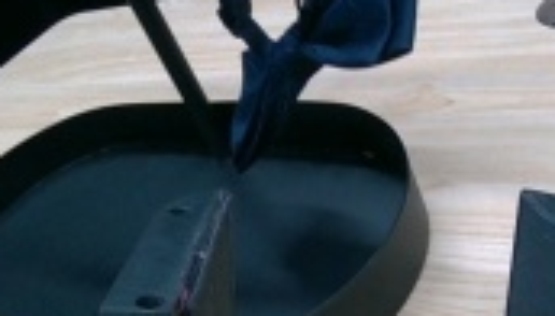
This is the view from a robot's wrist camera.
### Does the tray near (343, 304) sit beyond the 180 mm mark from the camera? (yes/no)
Yes.

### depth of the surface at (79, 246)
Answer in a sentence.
From where the picture was taken, the surface at (79, 246) is about 383 mm away.

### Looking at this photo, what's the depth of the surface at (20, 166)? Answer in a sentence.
The distance between the camera and the surface at (20, 166) comes out to 454 mm.

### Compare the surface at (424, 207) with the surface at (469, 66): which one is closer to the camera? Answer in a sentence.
When the surface at (424, 207) and the surface at (469, 66) are compared by distance to the camera, the closer is the surface at (424, 207).

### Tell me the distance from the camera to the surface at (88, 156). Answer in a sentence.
The camera depth at the surface at (88, 156) is 464 mm.

